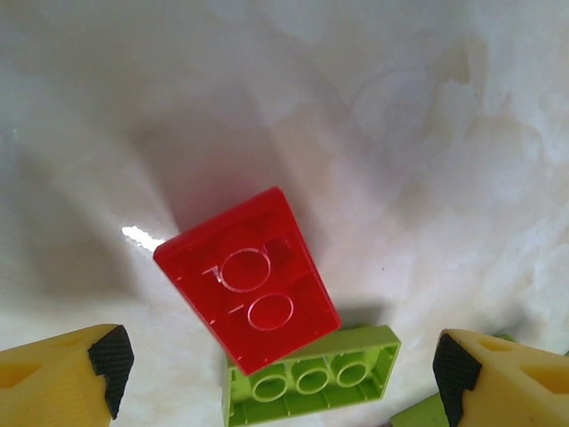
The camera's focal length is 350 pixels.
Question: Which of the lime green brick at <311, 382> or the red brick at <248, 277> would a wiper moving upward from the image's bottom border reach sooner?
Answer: the lime green brick

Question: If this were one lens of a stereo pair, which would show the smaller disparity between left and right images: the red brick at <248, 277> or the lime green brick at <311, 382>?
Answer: the lime green brick

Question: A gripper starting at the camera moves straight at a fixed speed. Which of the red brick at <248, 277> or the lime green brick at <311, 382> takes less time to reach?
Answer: the red brick

